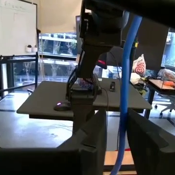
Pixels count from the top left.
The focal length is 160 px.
Q1. Which one is closer to the lens, the surface at 4,10 or the surface at 159,86, in this image?
A1. the surface at 159,86

Q2. Please compare the surface at 160,60 and the surface at 19,55 and say which is nearer to the camera.
A2. the surface at 19,55

Q3. How far are the surface at 24,66 and the surface at 4,10 from each other?
A3. 3.4 ft

Q4. Measure the straight-line distance from the surface at 160,60 to the surface at 19,55.
A4. 9.2 ft

